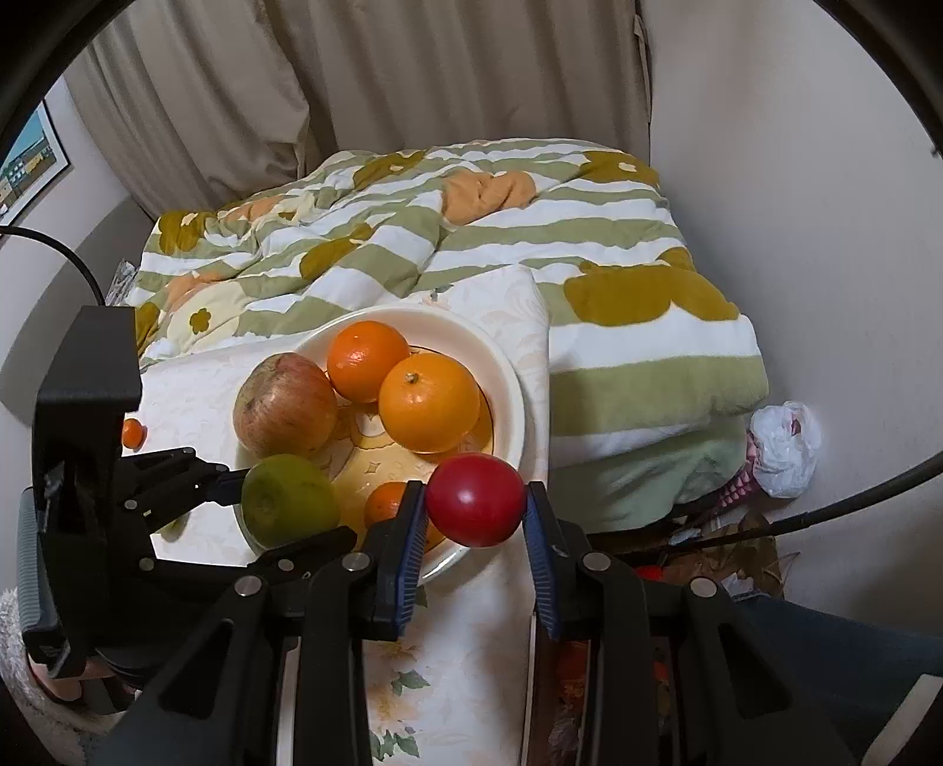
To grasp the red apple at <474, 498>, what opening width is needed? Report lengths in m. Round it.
0.03 m
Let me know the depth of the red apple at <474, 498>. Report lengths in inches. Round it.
4 in
